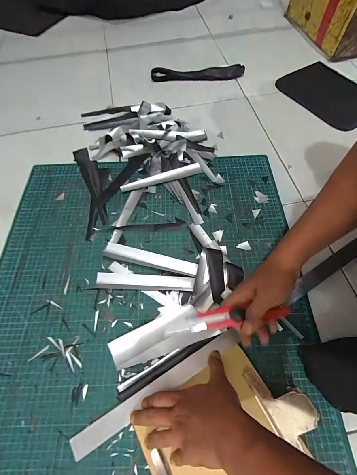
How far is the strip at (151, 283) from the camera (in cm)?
45.0
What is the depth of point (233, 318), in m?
0.342
